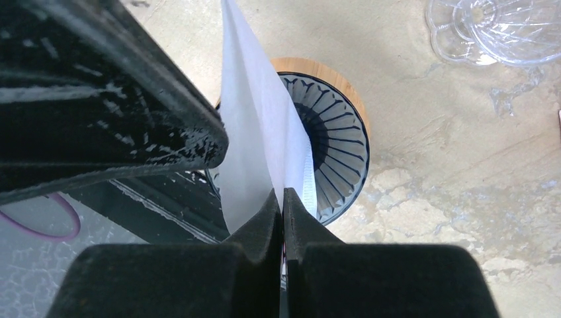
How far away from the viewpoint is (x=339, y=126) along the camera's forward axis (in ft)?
0.569

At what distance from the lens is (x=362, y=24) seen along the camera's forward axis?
11.30 inches

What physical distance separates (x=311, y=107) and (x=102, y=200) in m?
0.304

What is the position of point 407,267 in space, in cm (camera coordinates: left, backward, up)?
(-1.4, -3.2, -1.2)

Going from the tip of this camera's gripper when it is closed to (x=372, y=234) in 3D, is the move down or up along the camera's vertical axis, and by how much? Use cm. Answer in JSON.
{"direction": "down", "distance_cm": 7.0}

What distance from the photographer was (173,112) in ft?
0.210

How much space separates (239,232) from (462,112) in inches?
11.96

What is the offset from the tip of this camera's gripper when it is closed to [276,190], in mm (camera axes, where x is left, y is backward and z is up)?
(2, 20, 3)

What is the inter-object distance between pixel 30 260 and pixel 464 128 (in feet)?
1.834

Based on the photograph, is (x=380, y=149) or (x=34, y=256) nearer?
(x=380, y=149)

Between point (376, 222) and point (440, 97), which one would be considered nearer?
point (440, 97)

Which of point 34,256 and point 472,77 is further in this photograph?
point 34,256

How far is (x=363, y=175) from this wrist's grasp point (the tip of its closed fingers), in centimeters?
4.9

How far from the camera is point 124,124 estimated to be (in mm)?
62

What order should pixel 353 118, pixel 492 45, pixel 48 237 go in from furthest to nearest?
1. pixel 48 237
2. pixel 492 45
3. pixel 353 118

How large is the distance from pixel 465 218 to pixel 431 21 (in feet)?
0.721

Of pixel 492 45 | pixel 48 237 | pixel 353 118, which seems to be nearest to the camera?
pixel 353 118

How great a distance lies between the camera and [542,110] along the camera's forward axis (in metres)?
0.297

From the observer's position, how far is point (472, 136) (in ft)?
1.010

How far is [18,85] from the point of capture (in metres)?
0.048

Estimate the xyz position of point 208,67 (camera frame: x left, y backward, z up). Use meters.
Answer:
(0.083, -0.307, 0.103)

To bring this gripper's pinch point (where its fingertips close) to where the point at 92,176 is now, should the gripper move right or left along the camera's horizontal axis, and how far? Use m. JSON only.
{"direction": "left", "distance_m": 0.043}

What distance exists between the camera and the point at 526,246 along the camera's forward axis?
1.101 ft

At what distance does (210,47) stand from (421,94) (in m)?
0.227

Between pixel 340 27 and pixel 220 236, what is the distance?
0.888 ft

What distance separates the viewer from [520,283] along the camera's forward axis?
0.348m

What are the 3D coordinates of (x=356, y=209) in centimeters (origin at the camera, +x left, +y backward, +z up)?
(-8.3, -33.7, -5.4)
